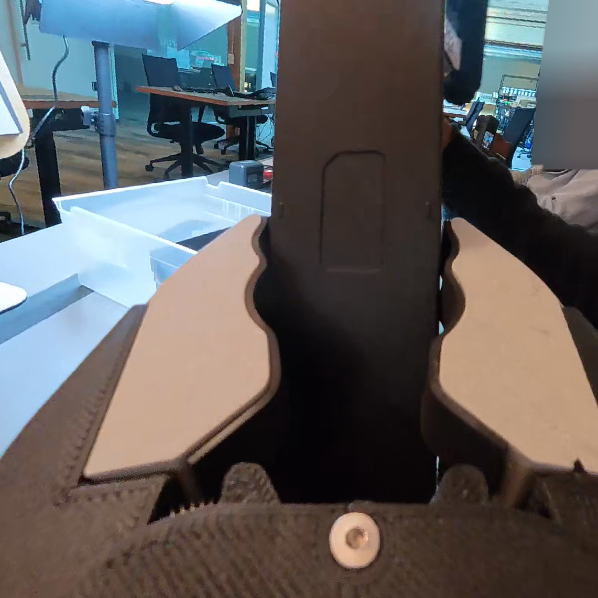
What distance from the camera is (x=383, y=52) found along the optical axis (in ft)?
0.330

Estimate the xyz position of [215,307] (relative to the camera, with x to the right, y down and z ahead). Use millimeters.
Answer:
(-17, 1, 94)

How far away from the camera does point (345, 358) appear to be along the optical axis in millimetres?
111

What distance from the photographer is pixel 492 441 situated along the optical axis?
0.211 ft

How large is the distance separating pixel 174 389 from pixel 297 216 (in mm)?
54

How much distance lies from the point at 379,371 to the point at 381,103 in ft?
0.227

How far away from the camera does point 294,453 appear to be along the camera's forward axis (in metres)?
0.119

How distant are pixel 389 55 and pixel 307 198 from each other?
1.67 inches

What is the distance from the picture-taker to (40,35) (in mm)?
4874

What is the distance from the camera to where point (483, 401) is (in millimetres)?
69

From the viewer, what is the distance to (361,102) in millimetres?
103

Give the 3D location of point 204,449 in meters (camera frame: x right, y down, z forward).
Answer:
(-0.013, 0.022, 0.069)

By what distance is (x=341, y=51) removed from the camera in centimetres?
10.3

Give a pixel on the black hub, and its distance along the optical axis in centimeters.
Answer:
(358, 86), 10.3 centimeters
